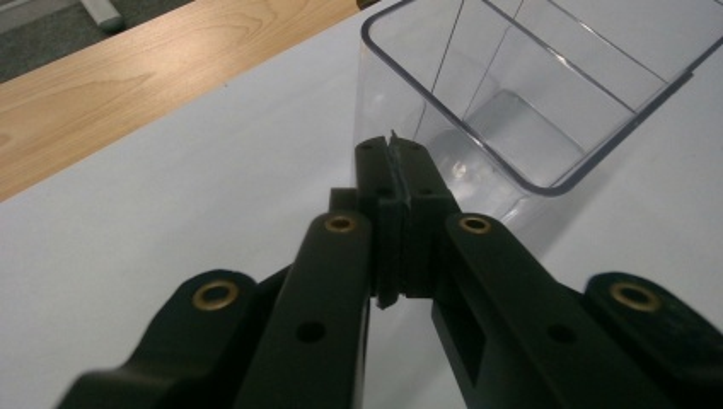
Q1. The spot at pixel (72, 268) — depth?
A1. about 158 millimetres

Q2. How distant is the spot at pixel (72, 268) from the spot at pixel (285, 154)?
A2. about 106 millimetres

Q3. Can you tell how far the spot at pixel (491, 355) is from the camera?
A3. about 62 millimetres

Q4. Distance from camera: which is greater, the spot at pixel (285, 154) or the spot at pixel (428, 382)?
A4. the spot at pixel (285, 154)

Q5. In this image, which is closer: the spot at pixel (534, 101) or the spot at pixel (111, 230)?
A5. the spot at pixel (111, 230)

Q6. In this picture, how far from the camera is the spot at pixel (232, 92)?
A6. about 204 millimetres

